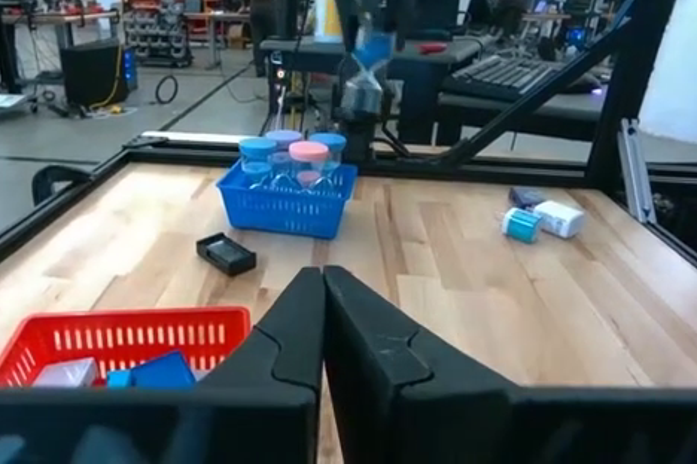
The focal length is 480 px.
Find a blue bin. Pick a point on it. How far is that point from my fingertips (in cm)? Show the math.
Where the fingertips would meet: at (323, 285), depth: about 11.0 cm
Blue bin: at (285, 211), depth: about 54.6 cm
Ahead = object depth - fingertip depth = 54.6 - 11.0 = 43.6 cm
Right of the fingertips: about -0.2 cm
Down from the fingertips: about -0.6 cm
Straight-line distance = sqrt(ahead^2 + right^2 + down^2) = sqrt(43.6^2 + (-0.2)^2 + (-0.6)^2) = 43.6 cm
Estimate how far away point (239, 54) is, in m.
5.629
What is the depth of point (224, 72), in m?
5.457
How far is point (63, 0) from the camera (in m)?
4.468
